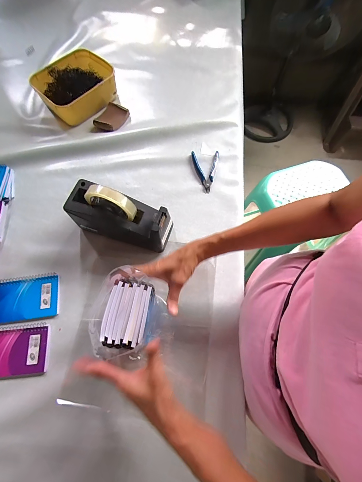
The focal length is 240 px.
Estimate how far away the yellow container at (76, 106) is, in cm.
66.0
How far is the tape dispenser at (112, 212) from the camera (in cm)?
47.7
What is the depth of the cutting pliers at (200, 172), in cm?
59.0
